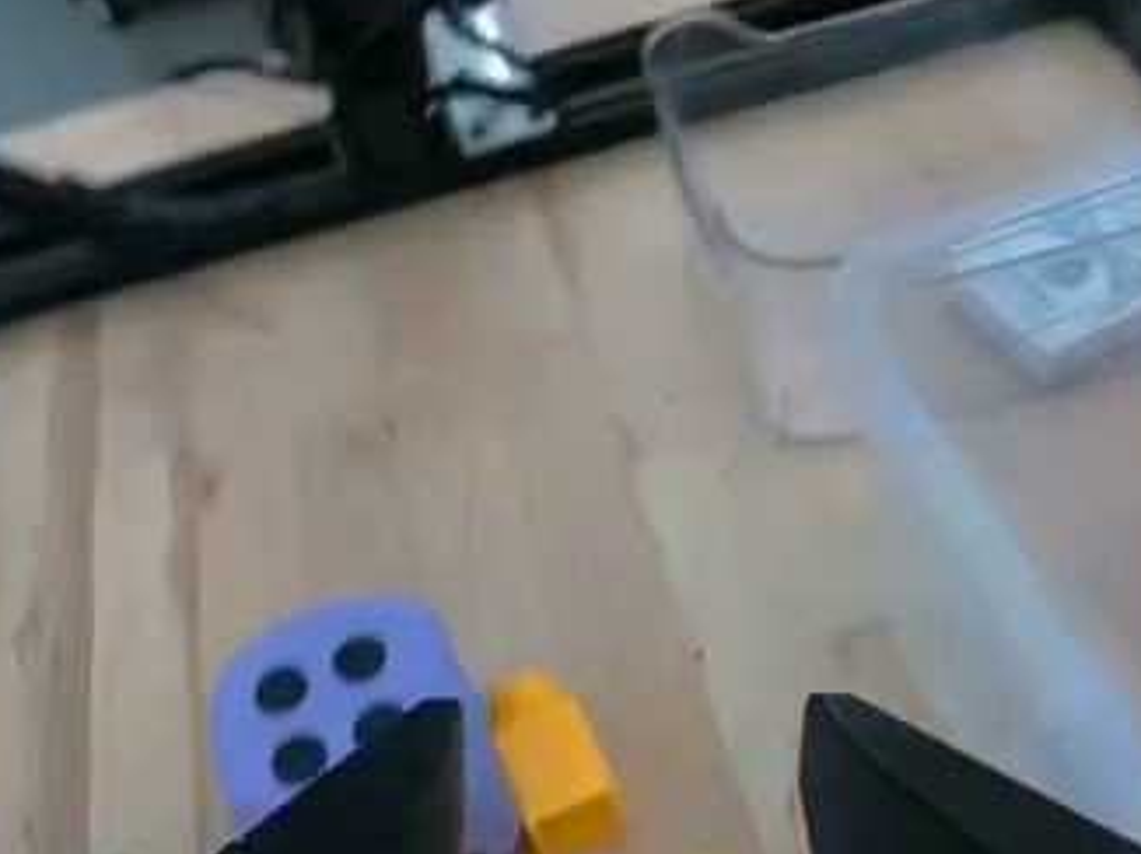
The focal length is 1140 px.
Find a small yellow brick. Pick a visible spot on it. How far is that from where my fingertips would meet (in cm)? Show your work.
Where the fingertips would meet: at (629, 738), depth: about 10.9 cm
Small yellow brick: at (540, 733), depth: about 36.8 cm
Ahead = object depth - fingertip depth = 36.8 - 10.9 = 25.9 cm
Right of the fingertips: about -0.4 cm
Down from the fingertips: about 4.2 cm
Distance = sqrt(ahead^2 + right^2 + down^2) = sqrt(25.9^2 + (-0.4)^2 + 4.2^2) = 26.2 cm
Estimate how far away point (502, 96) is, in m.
0.59
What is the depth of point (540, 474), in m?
0.48
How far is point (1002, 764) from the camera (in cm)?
35.9
